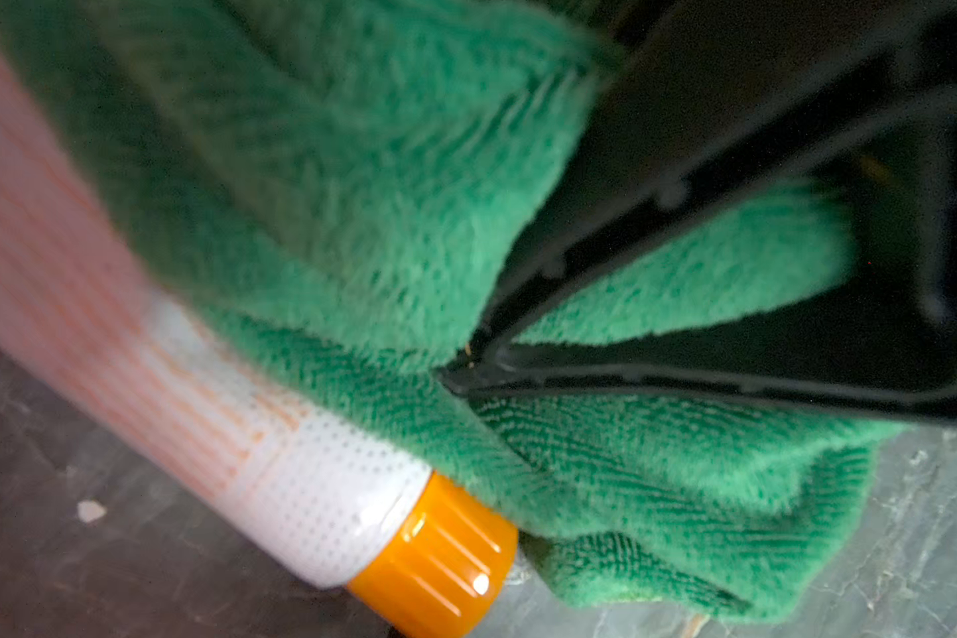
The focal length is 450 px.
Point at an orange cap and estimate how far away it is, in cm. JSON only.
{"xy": [433, 580], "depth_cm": 7.2}
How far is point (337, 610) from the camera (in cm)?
9.5
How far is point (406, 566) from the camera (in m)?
0.071
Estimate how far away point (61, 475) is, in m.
0.084
